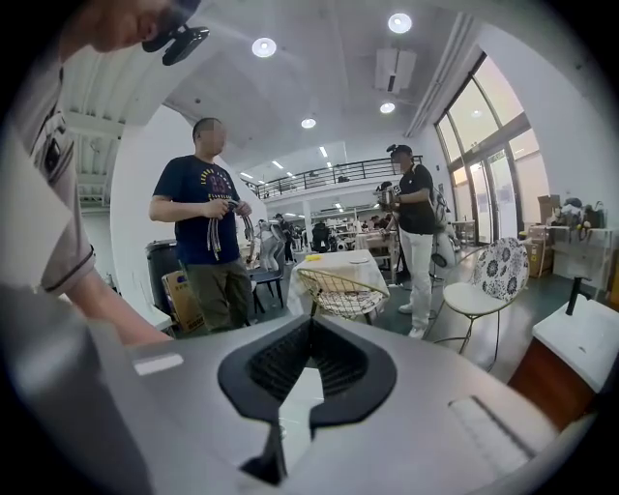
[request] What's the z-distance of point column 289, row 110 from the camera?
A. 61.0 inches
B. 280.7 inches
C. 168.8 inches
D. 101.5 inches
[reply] C
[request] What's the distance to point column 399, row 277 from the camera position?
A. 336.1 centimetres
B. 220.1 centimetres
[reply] B
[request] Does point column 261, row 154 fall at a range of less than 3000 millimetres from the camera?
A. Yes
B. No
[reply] B
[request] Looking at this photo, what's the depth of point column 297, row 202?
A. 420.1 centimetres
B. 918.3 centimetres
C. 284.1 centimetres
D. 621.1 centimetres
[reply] D
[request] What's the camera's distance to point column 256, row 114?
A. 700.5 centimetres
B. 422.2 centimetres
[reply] B
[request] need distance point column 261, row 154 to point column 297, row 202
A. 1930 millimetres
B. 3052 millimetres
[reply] B
